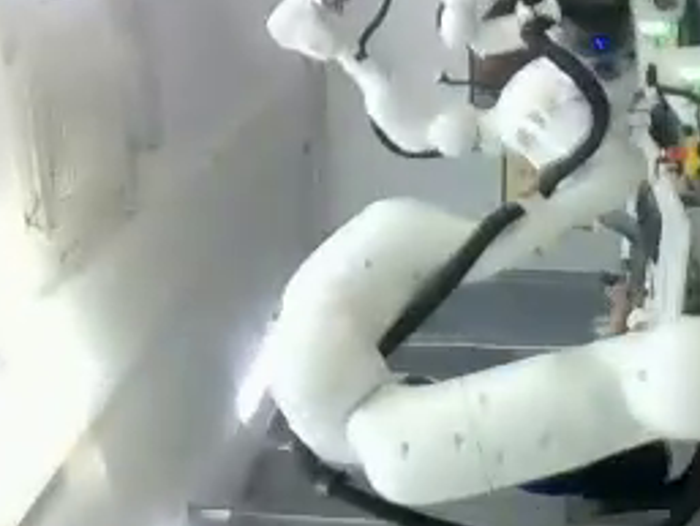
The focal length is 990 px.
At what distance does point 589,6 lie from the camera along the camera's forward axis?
92.2cm

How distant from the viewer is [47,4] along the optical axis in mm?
2785

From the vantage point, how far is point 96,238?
3.147 meters

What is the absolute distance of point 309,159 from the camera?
599.5cm

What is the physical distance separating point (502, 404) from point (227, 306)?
3.781m

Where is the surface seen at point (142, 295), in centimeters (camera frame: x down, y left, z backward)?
(10.8, 75.4, -351.3)

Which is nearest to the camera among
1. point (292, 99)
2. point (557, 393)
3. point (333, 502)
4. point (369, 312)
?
point (557, 393)

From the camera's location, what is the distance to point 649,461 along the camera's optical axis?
8.827 feet

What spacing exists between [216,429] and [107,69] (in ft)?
6.126

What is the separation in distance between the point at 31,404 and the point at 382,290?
2.033 metres

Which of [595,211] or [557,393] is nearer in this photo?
[557,393]

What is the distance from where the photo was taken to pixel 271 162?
5.084 meters

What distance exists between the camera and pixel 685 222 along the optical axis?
7.513 feet

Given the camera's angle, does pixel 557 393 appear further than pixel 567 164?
No

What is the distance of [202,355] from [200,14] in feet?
4.817

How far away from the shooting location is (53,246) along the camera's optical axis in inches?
113.17

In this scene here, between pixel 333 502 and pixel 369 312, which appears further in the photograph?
pixel 333 502

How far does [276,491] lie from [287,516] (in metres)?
0.221

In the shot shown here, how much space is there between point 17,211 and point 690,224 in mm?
1809

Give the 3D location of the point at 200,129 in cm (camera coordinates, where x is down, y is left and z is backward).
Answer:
(-57.3, 63.9, -411.9)

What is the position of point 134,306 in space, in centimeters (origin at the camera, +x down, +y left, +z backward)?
(14.4, 77.0, -344.4)

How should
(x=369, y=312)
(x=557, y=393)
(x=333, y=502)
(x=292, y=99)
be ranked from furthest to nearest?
(x=292, y=99), (x=333, y=502), (x=369, y=312), (x=557, y=393)

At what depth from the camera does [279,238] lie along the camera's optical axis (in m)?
5.262
